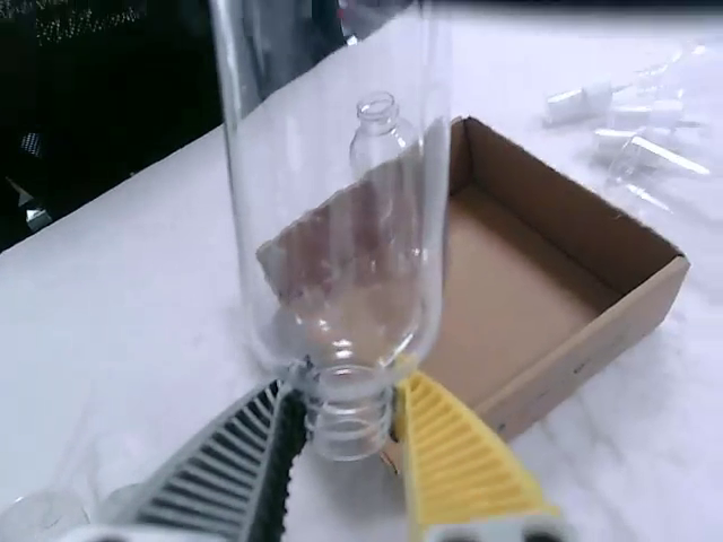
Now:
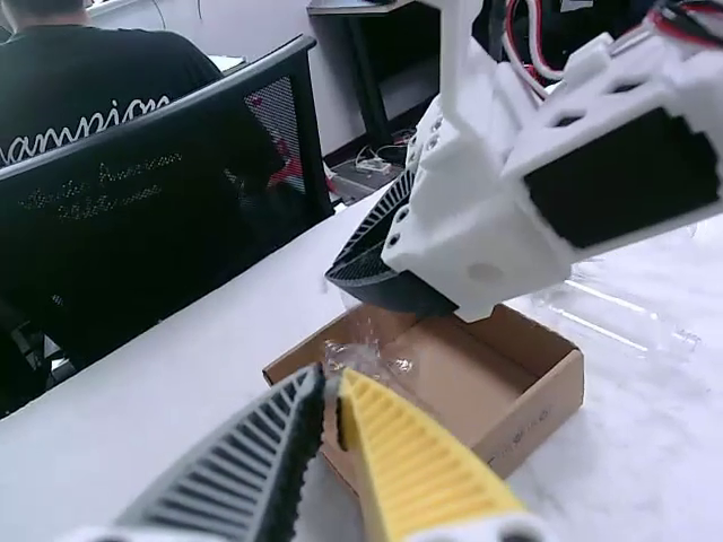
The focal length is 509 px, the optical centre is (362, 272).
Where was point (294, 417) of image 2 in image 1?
on the gripper
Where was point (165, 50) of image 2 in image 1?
out of view
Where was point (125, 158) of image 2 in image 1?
out of view
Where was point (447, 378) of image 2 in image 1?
[485, 272]
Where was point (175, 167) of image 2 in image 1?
out of view
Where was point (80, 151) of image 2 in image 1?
out of view
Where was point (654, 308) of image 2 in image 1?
out of view
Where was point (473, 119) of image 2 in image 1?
out of view
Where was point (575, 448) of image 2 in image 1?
[644, 380]
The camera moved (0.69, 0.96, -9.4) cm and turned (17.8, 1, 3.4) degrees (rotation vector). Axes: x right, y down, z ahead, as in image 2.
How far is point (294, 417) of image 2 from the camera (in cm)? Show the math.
Match in image 1: it moves with the camera, so can't triangulate
Estimated depth ~ 11.0 cm
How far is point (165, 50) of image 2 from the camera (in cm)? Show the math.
Match in image 1: out of view, so can't triangulate
Estimated depth ~ 75.0 cm
